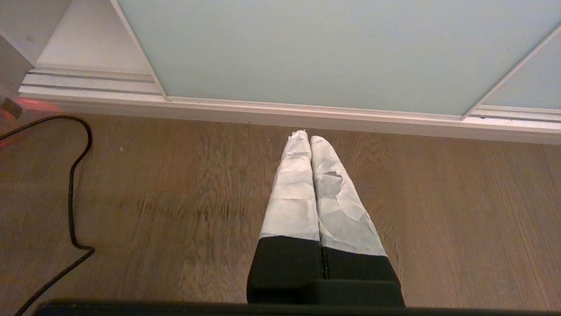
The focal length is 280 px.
The picture puts the wooden floor located at (175, 198) at a depth of 73 cm.
Checking the surface at (86, 171) against the surface at (418, 28), the one with less depth is the surface at (418, 28).
The surface at (207, 235) lies at roughly 70 cm from the camera.
The segment joining the surface at (37, 282) and the wooden floor located at (175, 198) has a length of 34 cm.
The depth at the surface at (37, 282) is 63 cm.
The distance from the camera to the surface at (76, 224) is 69 cm.
The surface at (168, 207) is at a depth of 72 cm.
